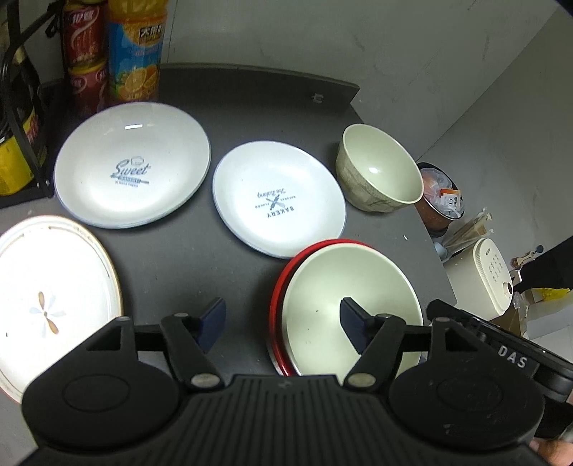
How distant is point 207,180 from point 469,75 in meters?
0.791

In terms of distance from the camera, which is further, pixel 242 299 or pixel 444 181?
pixel 444 181

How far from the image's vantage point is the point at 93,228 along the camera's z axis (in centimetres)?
24.1

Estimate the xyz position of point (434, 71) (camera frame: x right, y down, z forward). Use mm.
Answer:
(387, -429, 505)

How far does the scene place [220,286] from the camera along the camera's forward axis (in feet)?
0.881

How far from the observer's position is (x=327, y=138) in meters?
0.444

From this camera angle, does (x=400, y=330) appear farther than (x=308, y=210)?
No

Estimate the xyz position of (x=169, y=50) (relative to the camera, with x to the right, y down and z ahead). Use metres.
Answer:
(-0.177, -0.294, 0.314)

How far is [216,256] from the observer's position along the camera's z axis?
282mm

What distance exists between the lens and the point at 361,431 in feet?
0.137

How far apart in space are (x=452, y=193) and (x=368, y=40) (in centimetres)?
53.7

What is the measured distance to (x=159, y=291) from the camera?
243 mm

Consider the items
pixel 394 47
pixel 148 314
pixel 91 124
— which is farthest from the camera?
pixel 394 47

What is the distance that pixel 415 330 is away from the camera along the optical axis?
0.092m

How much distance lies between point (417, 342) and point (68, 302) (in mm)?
280

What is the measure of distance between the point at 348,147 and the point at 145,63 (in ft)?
1.031

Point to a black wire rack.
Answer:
(24, 145)

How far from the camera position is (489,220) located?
2.022 feet
